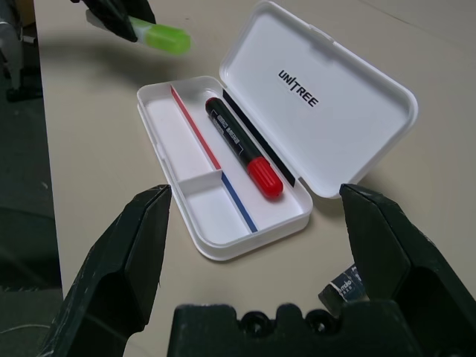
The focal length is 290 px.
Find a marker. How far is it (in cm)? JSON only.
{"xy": [248, 154], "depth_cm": 23.5}
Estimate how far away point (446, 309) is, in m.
0.07
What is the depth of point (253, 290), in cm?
17.5
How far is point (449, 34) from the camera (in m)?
0.53
